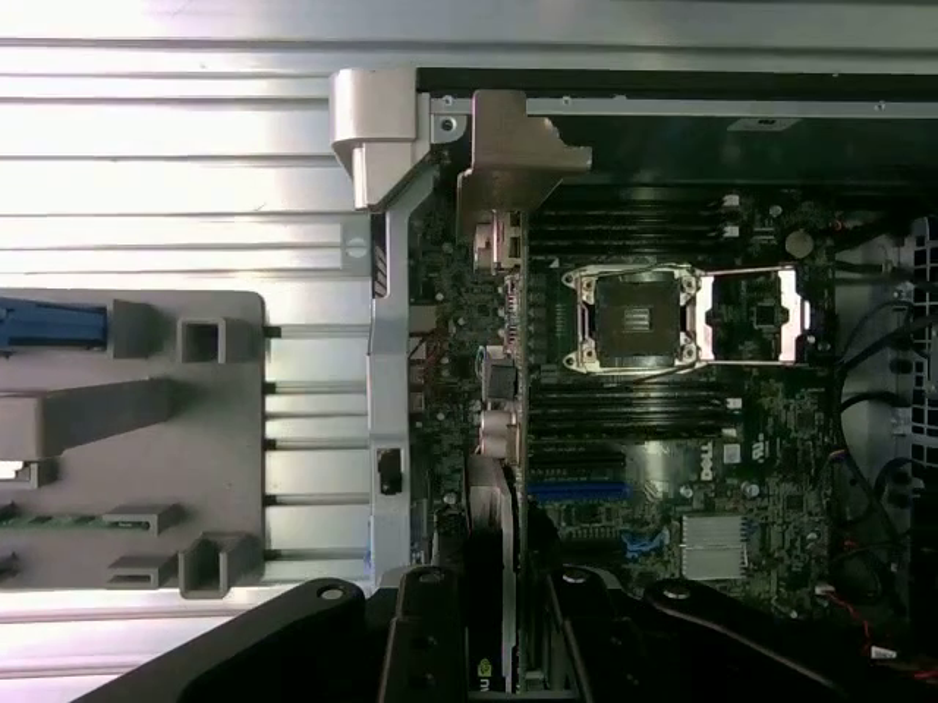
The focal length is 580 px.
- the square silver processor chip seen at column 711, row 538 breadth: 4.5 centimetres
